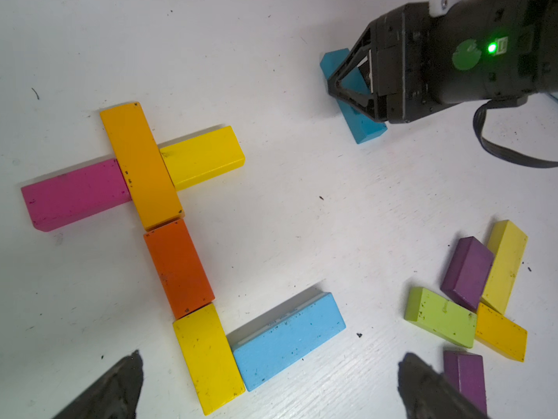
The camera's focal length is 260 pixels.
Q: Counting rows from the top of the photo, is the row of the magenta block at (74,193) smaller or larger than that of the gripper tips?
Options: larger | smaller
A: smaller
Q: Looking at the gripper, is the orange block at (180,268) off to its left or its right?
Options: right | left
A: left
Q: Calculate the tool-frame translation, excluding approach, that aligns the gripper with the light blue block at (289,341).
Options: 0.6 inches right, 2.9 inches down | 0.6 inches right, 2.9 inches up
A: 0.6 inches right, 2.9 inches down
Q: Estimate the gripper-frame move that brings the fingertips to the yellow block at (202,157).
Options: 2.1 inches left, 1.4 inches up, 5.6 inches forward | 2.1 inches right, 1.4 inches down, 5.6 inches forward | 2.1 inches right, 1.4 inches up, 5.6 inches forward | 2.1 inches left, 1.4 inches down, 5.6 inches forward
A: 2.1 inches left, 1.4 inches up, 5.6 inches forward
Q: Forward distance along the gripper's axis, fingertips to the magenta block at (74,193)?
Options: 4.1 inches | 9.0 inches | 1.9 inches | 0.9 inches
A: 4.1 inches
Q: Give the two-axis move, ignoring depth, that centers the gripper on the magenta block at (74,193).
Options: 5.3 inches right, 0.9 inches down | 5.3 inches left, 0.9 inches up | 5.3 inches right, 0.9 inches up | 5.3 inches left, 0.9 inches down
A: 5.3 inches left, 0.9 inches up
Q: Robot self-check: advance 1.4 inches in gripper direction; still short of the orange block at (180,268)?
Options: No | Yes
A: Yes
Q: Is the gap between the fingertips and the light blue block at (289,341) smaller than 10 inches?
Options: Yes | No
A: Yes
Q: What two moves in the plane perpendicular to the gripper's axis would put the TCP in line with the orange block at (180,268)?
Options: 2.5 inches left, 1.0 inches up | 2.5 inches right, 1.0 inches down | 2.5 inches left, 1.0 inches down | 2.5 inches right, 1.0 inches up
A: 2.5 inches left, 1.0 inches down
